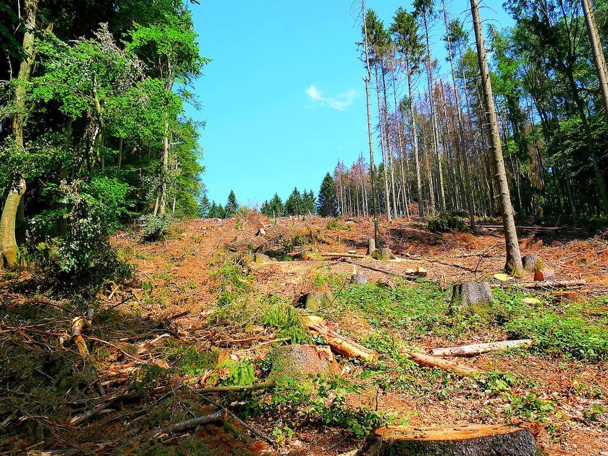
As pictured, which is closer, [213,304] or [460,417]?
[460,417]

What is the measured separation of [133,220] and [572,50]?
26509mm

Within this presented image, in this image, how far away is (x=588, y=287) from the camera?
6.90 meters

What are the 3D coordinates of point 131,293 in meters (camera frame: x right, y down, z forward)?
(-4.31, 1.63, 7.40)

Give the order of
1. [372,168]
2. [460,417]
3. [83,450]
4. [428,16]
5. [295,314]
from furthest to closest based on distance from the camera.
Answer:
[428,16], [372,168], [295,314], [460,417], [83,450]

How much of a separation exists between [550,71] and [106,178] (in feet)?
97.0

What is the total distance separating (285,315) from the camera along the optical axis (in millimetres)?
5452

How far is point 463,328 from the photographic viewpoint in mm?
5486

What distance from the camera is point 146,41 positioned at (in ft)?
39.1

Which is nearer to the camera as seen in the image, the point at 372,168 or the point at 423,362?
the point at 423,362

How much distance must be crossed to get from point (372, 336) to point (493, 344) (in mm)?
1841

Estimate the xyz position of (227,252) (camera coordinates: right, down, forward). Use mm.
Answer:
(-2987, 941, 11635)

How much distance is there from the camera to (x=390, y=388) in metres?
3.97

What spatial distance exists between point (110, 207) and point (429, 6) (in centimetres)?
2611

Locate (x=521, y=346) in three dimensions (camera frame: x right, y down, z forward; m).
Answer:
(3.33, 1.82, 4.76)

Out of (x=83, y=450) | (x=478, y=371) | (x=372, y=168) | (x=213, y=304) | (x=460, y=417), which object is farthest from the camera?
(x=372, y=168)

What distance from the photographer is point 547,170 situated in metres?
31.4

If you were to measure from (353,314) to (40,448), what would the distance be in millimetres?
5083

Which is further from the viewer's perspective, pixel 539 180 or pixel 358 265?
pixel 539 180

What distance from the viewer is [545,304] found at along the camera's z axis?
20.3 feet

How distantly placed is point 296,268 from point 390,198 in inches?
1712

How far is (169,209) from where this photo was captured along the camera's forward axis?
68.3ft

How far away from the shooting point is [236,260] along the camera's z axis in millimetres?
11056
